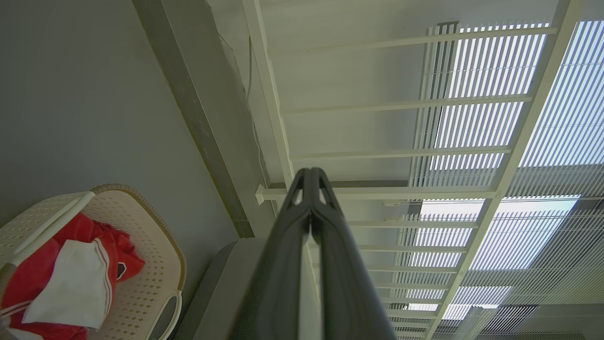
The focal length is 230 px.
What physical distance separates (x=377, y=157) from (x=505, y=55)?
508mm

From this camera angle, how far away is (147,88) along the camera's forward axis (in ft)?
1.81

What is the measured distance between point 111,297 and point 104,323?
0.144ft

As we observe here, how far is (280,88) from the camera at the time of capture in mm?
967

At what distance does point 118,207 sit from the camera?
38.4 centimetres

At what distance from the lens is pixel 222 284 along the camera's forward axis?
634 mm

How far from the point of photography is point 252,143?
999mm

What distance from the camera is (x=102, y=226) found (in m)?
0.40

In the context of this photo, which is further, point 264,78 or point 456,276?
point 456,276

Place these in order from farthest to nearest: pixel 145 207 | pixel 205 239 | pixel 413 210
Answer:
pixel 413 210, pixel 205 239, pixel 145 207

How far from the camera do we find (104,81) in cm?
44.5

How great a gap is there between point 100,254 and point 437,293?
163.0 centimetres

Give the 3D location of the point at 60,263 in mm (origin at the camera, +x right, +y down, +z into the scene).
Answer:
(-348, 148, 312)

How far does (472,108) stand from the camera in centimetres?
76.1

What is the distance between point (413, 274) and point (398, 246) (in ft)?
0.83

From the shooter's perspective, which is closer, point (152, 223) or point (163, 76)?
point (152, 223)

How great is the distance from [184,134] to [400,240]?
1.07m

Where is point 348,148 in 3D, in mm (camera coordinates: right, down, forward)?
(220, -65, 1073)

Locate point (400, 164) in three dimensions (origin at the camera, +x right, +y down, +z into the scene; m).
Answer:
(0.447, 0.011, 1.031)

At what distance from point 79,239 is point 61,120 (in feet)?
0.66

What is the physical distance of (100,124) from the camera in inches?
17.23

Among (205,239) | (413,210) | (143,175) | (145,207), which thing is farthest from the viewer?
(413,210)
